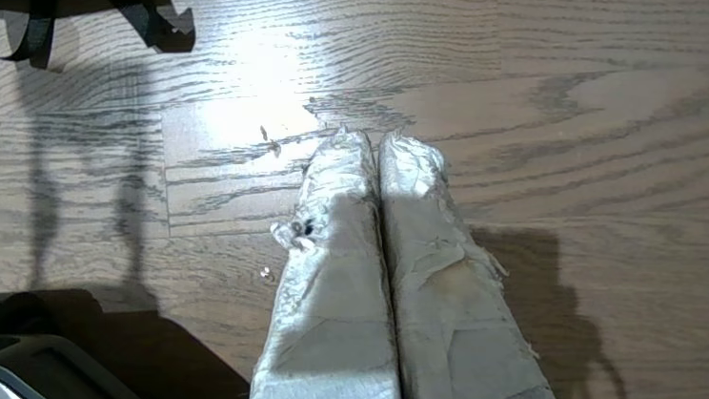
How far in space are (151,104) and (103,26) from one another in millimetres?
90

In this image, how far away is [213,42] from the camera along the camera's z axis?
0.586 metres

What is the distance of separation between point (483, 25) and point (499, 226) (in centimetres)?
19.0

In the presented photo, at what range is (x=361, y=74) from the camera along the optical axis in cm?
58.6

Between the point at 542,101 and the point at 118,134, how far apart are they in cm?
40.8

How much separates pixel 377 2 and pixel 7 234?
1.420 ft

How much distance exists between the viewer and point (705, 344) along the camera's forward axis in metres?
0.595

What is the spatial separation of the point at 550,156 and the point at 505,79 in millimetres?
83

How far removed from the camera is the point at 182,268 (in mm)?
597

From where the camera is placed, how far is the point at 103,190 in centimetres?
59.3

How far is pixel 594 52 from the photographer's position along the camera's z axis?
1.902 feet

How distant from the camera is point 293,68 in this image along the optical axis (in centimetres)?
58.7

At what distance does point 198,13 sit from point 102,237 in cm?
23.9

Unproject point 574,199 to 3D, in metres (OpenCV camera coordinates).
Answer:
(0.204, -0.001, 0.586)

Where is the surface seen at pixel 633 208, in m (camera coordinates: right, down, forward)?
(0.259, 0.008, 0.585)

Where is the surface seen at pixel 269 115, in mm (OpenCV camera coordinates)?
(-83, -82, 589)

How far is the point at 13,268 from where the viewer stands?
1.964 feet

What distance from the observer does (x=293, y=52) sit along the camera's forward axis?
58.6 centimetres
